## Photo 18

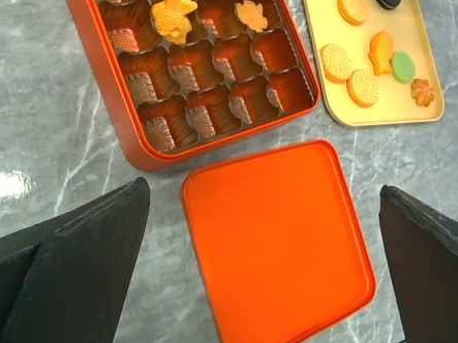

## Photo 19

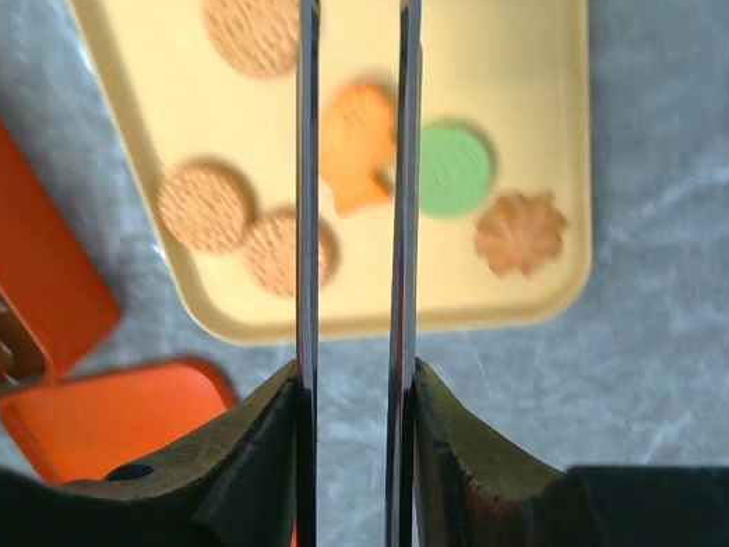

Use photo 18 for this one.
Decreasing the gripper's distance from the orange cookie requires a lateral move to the right.
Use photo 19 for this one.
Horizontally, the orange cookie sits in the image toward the left.
